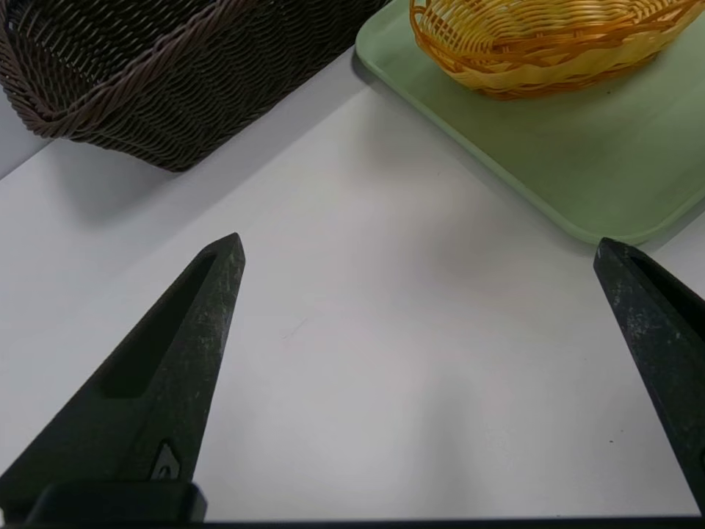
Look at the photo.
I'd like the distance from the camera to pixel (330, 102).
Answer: 35.8 cm
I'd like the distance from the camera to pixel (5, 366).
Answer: 35.1 cm
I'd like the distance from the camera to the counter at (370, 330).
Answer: 26.0 cm
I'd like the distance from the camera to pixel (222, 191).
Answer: 35.4 cm
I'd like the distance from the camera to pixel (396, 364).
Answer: 24.6 cm
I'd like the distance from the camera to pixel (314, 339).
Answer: 27.0 cm
